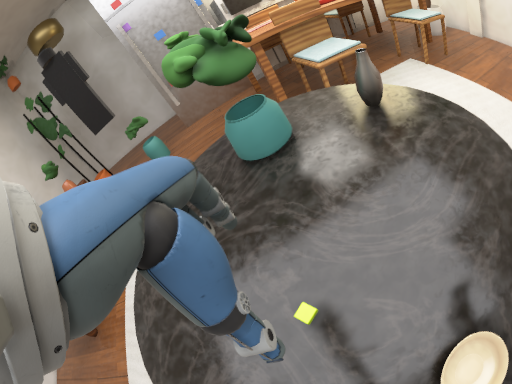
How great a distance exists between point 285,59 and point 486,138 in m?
2.893

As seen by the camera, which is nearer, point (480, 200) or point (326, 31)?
point (480, 200)

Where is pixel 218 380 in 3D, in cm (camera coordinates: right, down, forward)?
(-9.2, 46.3, 42.0)

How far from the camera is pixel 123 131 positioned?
3.594 meters

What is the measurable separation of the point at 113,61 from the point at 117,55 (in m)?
0.121

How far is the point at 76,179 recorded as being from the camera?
323.6 cm

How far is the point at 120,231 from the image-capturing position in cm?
8.1

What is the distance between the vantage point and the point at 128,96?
325.7 centimetres

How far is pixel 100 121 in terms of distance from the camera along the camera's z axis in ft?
8.083

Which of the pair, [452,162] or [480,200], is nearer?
[480,200]

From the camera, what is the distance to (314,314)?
432mm

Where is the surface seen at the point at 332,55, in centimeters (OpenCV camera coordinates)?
(52.0, -92.9, 129.7)

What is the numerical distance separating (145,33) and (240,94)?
148.6 cm

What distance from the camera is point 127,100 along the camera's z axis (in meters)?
3.292

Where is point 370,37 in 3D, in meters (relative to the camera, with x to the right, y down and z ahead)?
(1.605, -2.165, 2.395)

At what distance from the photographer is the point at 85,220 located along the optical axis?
6.8cm

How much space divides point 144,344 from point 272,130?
87.2 cm

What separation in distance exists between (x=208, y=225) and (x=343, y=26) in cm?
319.2

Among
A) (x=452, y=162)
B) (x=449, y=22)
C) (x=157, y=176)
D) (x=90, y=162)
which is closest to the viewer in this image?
(x=157, y=176)

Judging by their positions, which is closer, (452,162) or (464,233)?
(464,233)

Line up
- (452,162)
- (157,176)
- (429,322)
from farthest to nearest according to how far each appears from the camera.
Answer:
(452,162) → (429,322) → (157,176)

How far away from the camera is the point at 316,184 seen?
676mm

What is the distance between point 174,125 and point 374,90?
10.591ft
